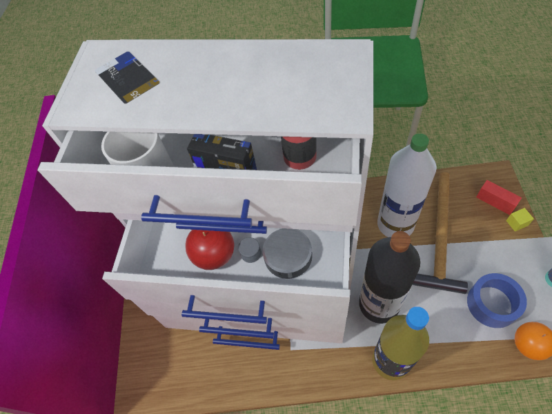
Q1. What's the depth to point 375,110?
a. 144.8 inches
b. 94.7 inches
c. 40.5 inches
d. 61.9 inches
A1. b

Q2. What's the depth of the bottle at 406,187 in this frame?
a. 15.3 inches
b. 33.6 inches
c. 7.0 inches
A2. b

Q3. Distance, the bottle at 406,187 to point 90,96?
a. 22.6 inches
b. 33.9 inches
A3. a

Q4. Need the closer of point 411,40 and the cylinder at 250,250 to the camera.
a. the cylinder at 250,250
b. point 411,40
A4. a

Q5. I'm trying to tell which is farther from the camera, point 147,225 or point 441,254.
a. point 147,225
b. point 441,254
A5. b

